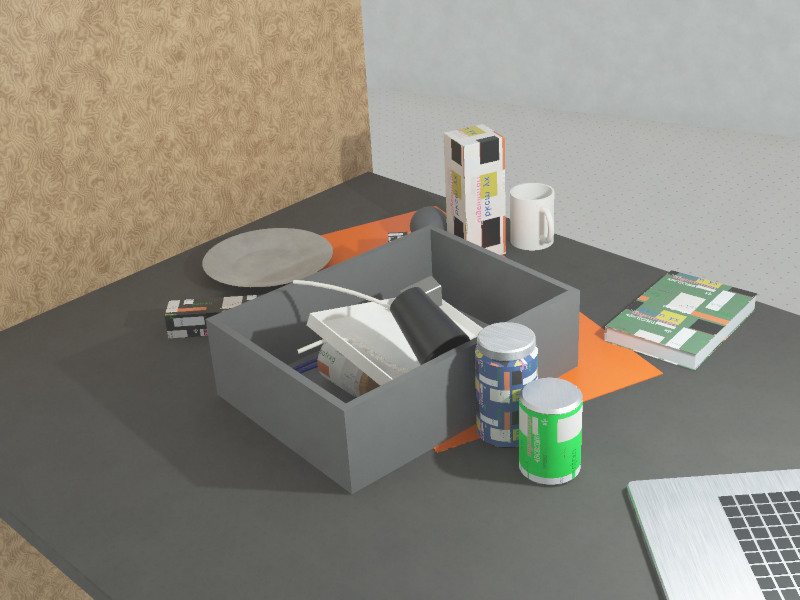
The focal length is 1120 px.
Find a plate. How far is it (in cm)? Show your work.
Pixel: (267, 257)
Opposite edges: (202, 265), (332, 249)
Apparent span = √((332 - 202)² + (265 - 249)²) = 131 px
Physical span ≈ 21.6 cm
Distance from the camera = focal length × physical span / apparent span = 1120 × 21.6 / 131 = 184.7 cm
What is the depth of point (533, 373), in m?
1.356
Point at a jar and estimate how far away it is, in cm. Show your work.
Pixel: (502, 380)
Opposite edges: (506, 322), (506, 447)
Apparent span = 447 - 322 = 125 px
Physical span ≈ 15.6 cm
Distance from the camera = focal length × physical span / apparent span = 1120 × 15.6 / 125 = 139.8 cm
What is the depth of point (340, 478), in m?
1.344
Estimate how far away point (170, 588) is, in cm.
121.3
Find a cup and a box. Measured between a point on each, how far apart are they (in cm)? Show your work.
Cup: at (425, 325), depth ≈ 137.2 cm
Box: at (476, 186), depth ≈ 178.2 cm
Offset across the image ≈ 23.1 cm
Depth offset = 178.2 - 137.2 = 41.0 cm
Distance = √(offset across the image² + depth offset²) = √(23.1² + 41.0²) = 47.1 cm
